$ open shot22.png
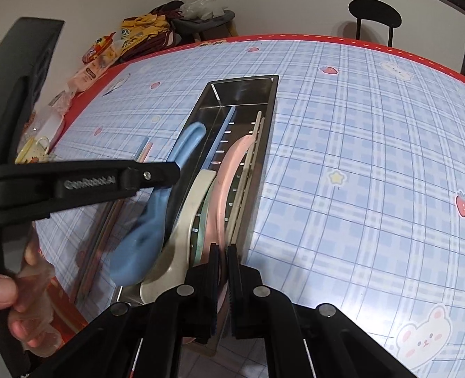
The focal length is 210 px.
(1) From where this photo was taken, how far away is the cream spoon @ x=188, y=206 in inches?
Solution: ~7.0 inches
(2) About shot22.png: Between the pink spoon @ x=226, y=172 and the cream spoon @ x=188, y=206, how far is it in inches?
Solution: ~2.3 inches
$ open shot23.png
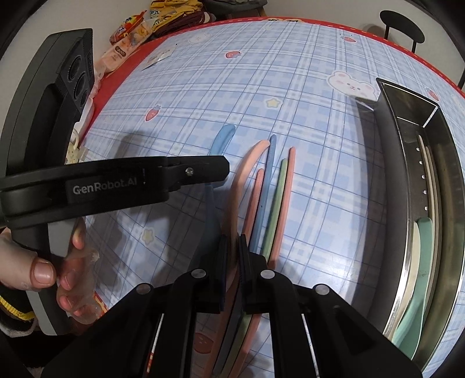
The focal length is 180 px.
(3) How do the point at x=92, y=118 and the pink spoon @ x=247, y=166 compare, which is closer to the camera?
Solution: the pink spoon @ x=247, y=166
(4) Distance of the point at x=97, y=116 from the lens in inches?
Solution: ~12.8 inches
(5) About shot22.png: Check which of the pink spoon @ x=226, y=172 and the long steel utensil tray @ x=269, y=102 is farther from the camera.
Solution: the long steel utensil tray
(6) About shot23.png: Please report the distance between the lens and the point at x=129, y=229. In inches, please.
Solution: ~6.9 inches
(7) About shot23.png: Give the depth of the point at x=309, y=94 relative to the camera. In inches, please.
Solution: ~6.4 inches
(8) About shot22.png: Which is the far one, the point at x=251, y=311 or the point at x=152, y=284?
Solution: the point at x=152, y=284
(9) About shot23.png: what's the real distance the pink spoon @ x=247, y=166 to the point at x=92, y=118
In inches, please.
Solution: ~17.6 inches
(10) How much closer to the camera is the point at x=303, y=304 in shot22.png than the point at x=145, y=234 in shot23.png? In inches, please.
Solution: 1.1 inches
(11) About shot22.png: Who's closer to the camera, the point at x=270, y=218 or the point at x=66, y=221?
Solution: the point at x=270, y=218
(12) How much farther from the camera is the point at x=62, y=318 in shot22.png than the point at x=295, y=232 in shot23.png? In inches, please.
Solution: 2.0 inches
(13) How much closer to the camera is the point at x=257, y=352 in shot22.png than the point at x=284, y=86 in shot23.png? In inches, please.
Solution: 1.8 inches
